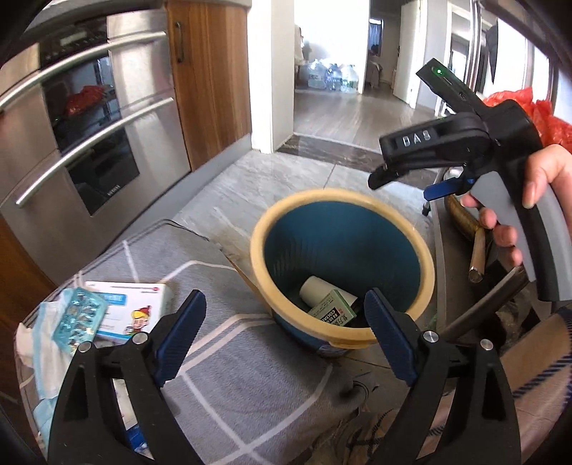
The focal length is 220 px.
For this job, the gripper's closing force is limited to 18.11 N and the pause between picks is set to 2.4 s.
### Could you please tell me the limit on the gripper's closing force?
18.11 N

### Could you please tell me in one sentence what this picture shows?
It shows a kitchen area with a round dark-lined bin holding a few items, a grey striped cloth with small packages on it, and a hand holding a black and grey gripper.

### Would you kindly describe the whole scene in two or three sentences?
A round bin with a tan rim and a dark inside stands on a grey tiled floor, with a whitish cylindrical object and a green and white packet in it. To the left, a grey striped cloth holds several small packages, with built-in steel ovens and a wooden cabinet behind it. A hand on the right holds a black and grey gripper, and a doorway at the back leads to another room.

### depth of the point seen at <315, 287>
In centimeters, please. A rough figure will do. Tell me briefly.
Roughly 47 cm from the viewpoint.

